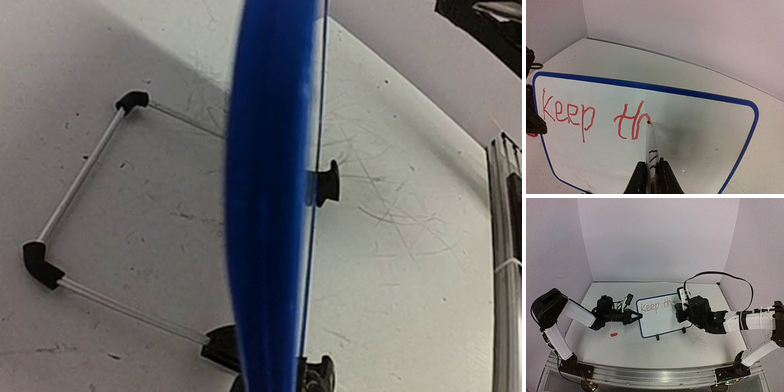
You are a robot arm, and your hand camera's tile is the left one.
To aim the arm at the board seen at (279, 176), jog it 0.0 centimetres left and 6.7 centimetres up.
